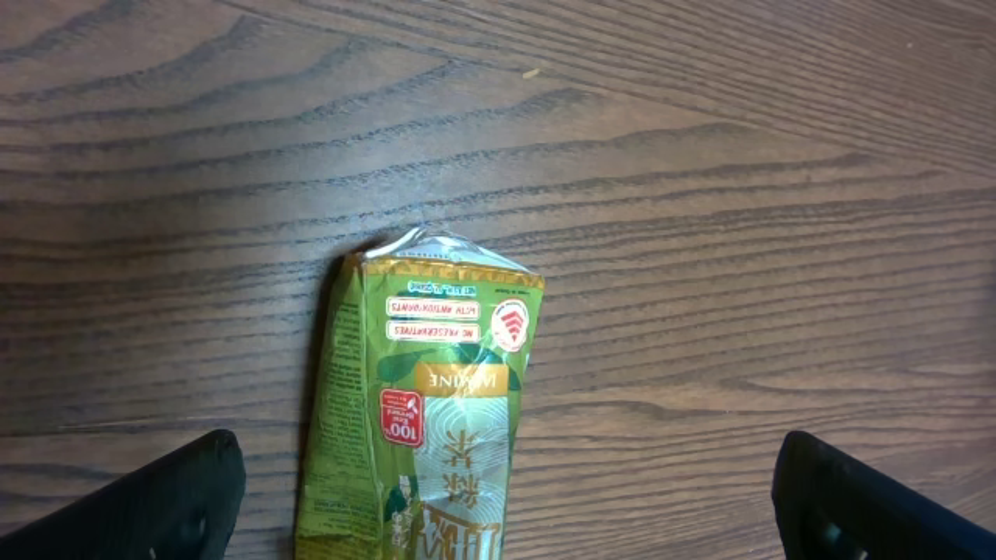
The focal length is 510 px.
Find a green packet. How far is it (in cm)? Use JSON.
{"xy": [433, 310], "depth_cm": 13.1}
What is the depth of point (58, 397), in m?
0.134
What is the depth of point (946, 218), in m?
0.317
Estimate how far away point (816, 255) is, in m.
0.265
